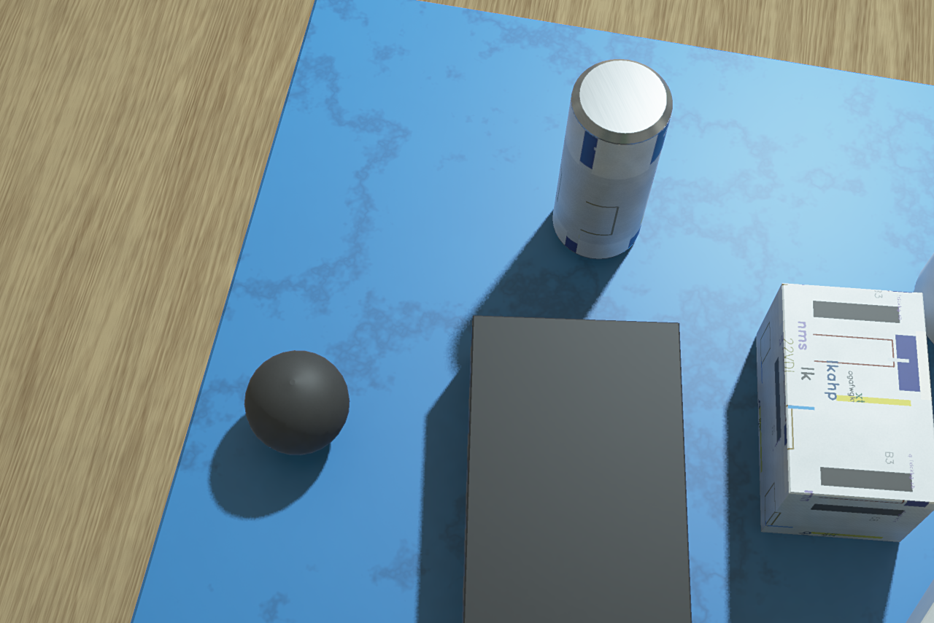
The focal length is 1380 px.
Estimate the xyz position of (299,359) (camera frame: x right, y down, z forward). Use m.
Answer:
(-0.089, 0.025, 0.736)

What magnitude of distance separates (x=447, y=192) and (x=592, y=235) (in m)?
0.101

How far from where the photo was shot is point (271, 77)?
1889 mm

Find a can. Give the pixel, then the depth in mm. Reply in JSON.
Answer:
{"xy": [610, 156], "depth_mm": 719}

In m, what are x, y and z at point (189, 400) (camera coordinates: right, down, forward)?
(-0.338, 0.108, 1.681)

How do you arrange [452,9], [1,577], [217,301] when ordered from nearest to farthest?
[452,9]
[1,577]
[217,301]

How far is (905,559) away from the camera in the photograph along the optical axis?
74.9cm

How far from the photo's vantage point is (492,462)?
711 millimetres

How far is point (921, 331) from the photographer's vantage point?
73.3cm

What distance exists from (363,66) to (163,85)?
3.501 ft

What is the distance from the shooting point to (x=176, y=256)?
176.7 cm

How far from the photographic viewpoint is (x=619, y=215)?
0.775 metres

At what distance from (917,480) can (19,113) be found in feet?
4.814

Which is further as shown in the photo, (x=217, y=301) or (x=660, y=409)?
(x=217, y=301)

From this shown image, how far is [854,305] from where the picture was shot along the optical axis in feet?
2.425

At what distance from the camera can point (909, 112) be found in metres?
0.875

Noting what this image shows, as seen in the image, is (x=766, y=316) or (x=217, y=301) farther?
(x=217, y=301)

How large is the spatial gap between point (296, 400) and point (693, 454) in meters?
0.224
